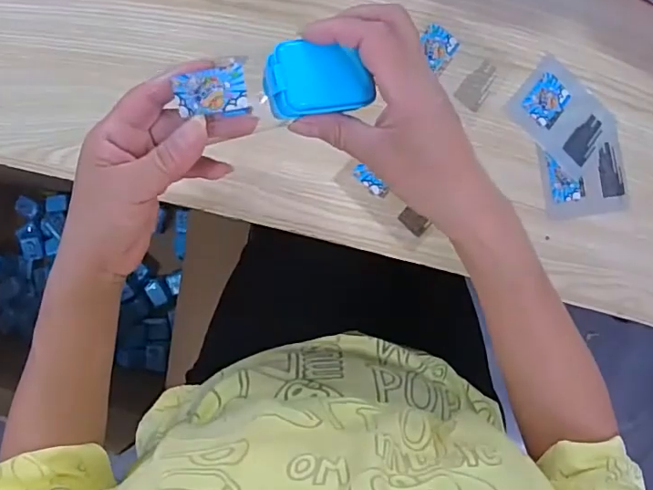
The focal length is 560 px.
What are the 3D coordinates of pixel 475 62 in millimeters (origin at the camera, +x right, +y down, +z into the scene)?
(126, -146, 429)

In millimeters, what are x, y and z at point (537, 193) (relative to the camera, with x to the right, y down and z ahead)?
(171, -41, 427)

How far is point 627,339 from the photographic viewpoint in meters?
1.133

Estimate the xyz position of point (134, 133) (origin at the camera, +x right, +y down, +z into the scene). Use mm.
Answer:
(-109, -65, 303)

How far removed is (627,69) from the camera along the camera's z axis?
1.433ft

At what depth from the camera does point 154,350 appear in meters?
1.024

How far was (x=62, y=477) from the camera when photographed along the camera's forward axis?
330 mm

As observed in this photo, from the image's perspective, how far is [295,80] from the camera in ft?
0.978

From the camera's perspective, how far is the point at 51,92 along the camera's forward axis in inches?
16.79

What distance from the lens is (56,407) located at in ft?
1.108

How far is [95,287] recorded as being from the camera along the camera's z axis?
32.0cm

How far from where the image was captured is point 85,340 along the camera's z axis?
33.4cm
